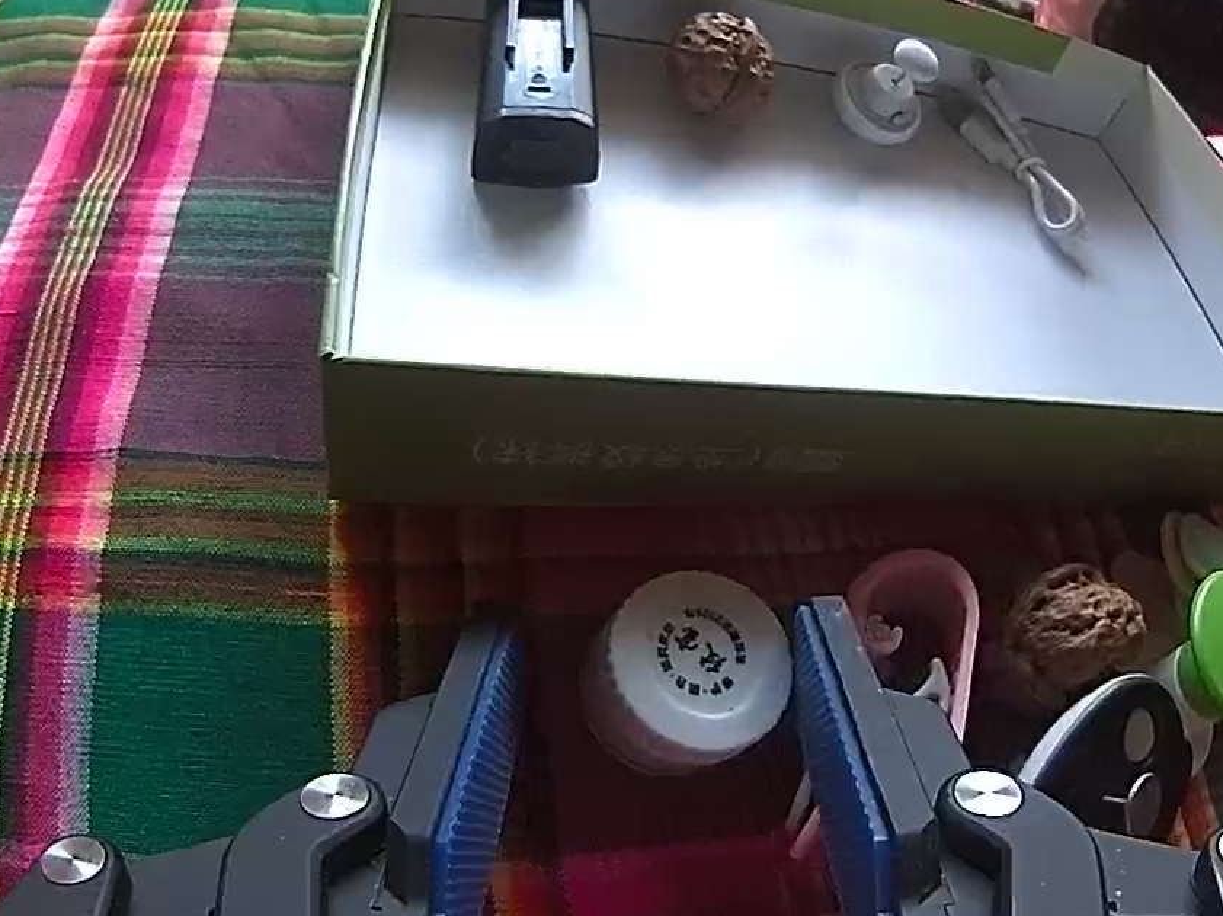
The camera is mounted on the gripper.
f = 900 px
Direction in the image for moving the shallow white cardboard box at (767,308) to the walnut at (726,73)? Pick up or down.
a: down
b: up
Answer: b
Is the walnut too wide to grasp if the fingers open to 2.1 in?
a: No
b: Yes
Answer: a
